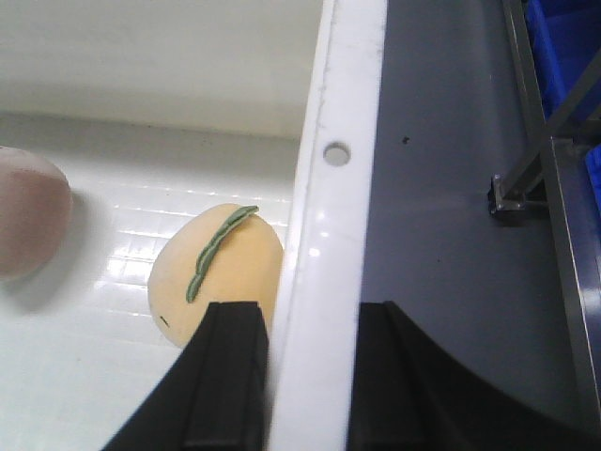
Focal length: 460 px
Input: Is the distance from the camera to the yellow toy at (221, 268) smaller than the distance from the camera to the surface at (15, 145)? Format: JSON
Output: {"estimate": true}
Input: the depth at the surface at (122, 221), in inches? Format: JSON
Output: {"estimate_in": 13.6}
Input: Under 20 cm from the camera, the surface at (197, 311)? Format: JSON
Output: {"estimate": false}
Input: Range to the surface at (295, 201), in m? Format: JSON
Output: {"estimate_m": 0.103}
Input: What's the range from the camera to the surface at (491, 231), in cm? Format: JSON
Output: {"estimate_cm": 119.9}
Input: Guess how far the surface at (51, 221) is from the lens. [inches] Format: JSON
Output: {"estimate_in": 12.3}
